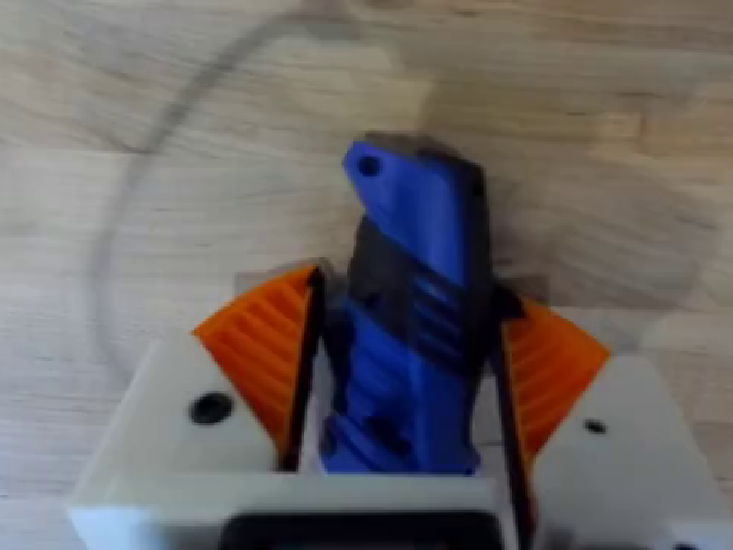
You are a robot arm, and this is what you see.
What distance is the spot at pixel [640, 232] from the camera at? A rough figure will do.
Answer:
Around 0.20 meters.
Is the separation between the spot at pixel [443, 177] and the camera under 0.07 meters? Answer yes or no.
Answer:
no
